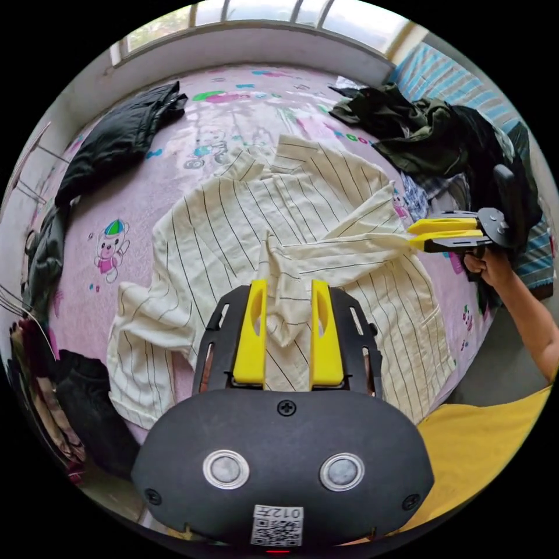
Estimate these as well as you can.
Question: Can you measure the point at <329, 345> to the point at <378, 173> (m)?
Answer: 0.315

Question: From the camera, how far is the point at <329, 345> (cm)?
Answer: 7.4

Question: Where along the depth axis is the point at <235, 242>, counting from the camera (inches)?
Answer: 9.2

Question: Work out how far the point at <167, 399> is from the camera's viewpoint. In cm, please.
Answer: 18.1

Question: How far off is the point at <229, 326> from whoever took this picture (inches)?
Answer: 3.2

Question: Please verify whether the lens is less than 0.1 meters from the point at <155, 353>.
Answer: No.

